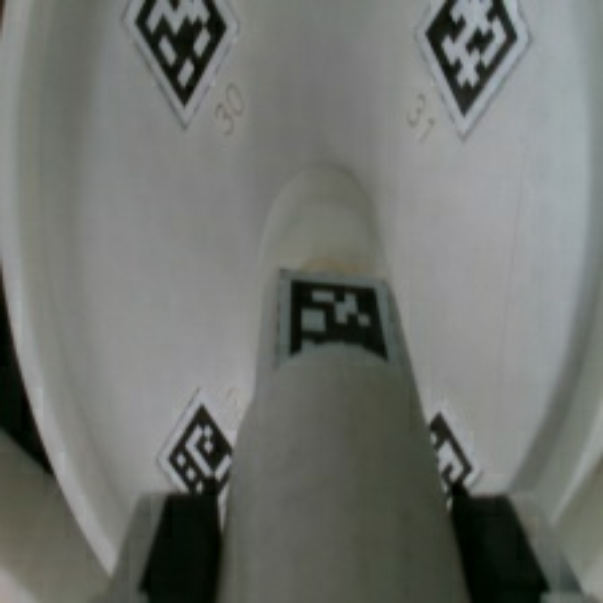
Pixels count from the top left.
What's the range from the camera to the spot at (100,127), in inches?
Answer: Seen from the camera, the spot at (100,127) lies at a depth of 5.4 in.
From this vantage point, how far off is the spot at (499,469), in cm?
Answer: From the viewpoint of this photo, the spot at (499,469) is 16.1 cm away.
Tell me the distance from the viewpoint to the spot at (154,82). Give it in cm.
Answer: Looking through the camera, the spot at (154,82) is about 13.4 cm away.
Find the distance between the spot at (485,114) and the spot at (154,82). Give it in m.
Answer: Taking depth into account, the spot at (485,114) and the spot at (154,82) are 0.104 m apart.
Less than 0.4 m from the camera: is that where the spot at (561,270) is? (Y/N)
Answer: Y.
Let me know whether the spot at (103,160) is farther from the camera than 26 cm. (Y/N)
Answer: N.
